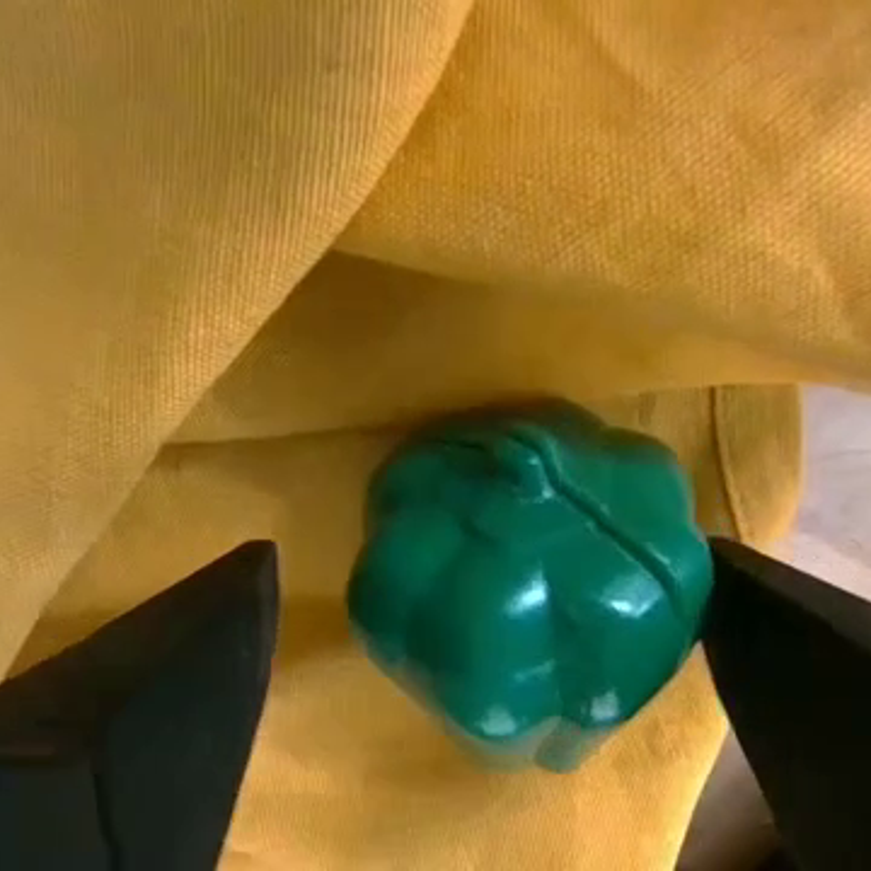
Horizontally in the photo, is the path from the glossy green toy pepper at column 533, row 572 to the yellow cloth at column 85, row 252 to the right or to the left? -> Left.
Would a 20mm gap between the fingers be too small for the glossy green toy pepper at column 533, row 572? -> Yes.
When the glossy green toy pepper at column 533, row 572 is moved to the yellow cloth at column 85, row 252, is the motion up or down in the image? -> Up.
